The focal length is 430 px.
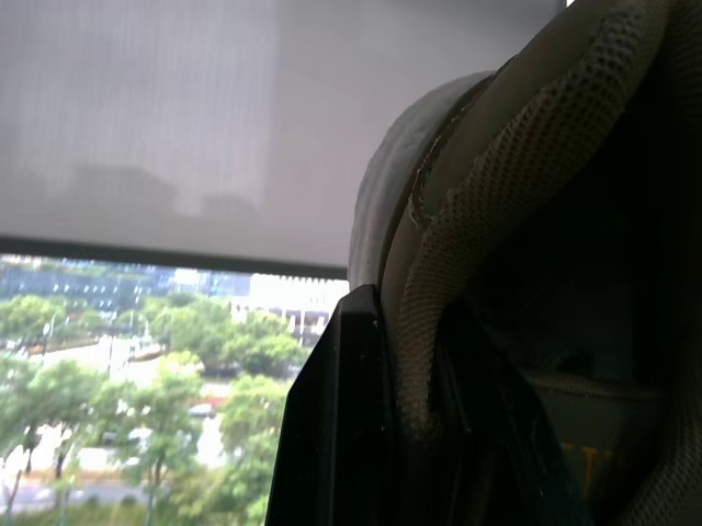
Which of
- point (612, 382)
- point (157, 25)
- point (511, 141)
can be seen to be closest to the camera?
point (511, 141)

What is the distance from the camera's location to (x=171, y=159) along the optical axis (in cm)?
70.7

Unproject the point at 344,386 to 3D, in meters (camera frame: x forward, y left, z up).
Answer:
(0.061, 0.001, -0.018)

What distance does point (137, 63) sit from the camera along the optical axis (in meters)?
0.663

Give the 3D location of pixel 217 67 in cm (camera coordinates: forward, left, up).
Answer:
(69.5, 21.8, 31.7)

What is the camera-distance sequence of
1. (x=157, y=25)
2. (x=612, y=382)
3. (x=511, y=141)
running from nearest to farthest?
(x=511, y=141)
(x=612, y=382)
(x=157, y=25)

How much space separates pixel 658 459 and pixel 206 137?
73.9 cm

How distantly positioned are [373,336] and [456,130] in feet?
0.115

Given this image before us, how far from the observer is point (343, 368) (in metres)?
0.063

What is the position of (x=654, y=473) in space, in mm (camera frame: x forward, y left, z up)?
(82, -59, -41)

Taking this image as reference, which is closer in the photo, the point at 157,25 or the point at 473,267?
the point at 473,267

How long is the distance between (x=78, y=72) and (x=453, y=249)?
2.558 feet

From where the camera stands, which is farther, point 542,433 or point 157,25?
point 157,25

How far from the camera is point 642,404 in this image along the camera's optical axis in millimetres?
87

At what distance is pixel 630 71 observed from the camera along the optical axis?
2.30 inches

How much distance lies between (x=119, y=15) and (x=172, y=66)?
0.099m

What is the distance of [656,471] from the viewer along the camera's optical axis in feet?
0.270

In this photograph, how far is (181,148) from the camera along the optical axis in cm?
70.7

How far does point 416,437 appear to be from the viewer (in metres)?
0.066

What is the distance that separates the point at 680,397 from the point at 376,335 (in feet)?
0.221

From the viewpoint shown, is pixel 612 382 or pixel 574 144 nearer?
pixel 574 144

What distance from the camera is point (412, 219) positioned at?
67mm

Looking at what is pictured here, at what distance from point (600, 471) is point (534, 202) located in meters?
0.063
